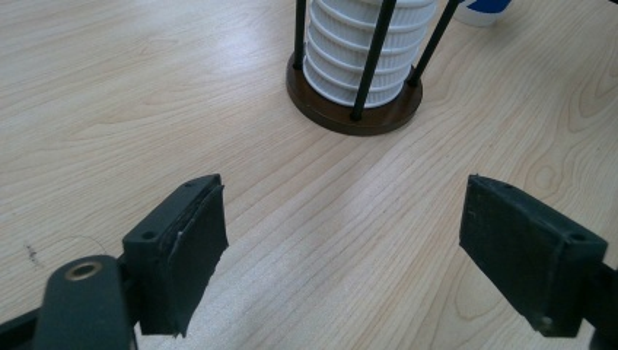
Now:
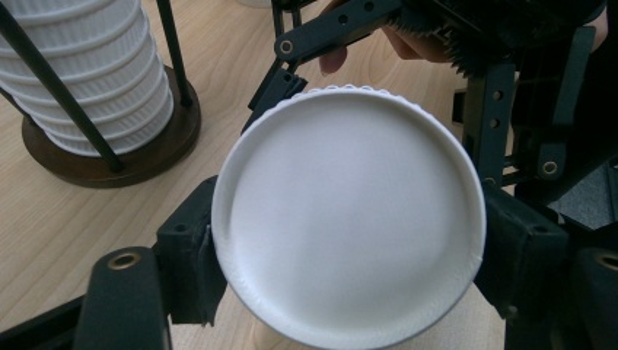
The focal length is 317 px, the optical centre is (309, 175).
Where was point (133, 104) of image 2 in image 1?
[397, 66]
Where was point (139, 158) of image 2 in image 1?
[372, 115]
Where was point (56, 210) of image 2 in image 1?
[299, 136]
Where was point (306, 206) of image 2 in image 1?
out of view
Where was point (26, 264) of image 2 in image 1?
[276, 169]
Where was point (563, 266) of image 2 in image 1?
on the gripper
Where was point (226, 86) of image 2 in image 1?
[440, 82]
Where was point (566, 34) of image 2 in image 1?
out of view
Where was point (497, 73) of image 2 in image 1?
out of view
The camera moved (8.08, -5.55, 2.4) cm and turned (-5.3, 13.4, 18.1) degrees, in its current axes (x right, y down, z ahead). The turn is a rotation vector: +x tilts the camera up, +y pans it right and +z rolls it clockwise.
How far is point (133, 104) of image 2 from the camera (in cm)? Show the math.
In image 1: (397, 66)
Lens distortion: small
Without the rotation = (397, 66) rotated by (5.3, -13.4, -18.1) degrees = (281, 25)
Disparity in x = 281 − 133 = 148 px
Pixels from centre = 281 − 309 = -28 px
Depth = (focal length × move right − pixels from centre × move ahead) ÷ disparity = (317 × 8.08 − (-28) × 2.4) ÷ 148 = (2561.36 − (-67.2)) ÷ 148 = 2628.56 ÷ 148 = 17.8 cm
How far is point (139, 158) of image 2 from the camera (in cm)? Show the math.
In image 1: (372, 115)
Lens distortion: small
Without the rotation = (372, 115) rotated by (5.3, -13.4, -18.1) degrees = (272, 80)
Disparity in x = 272 − 139 = 133 px
Pixels from centre = 272 − 309 = -37 px
Depth = (focal length × move right − pixels from centre × move ahead) ÷ disparity = (317 × 8.08 − (-37) × 2.4) ÷ 133 = (2561.36 − (-88.8)) ÷ 133 = 2650.16 ÷ 133 = 19.9 cm
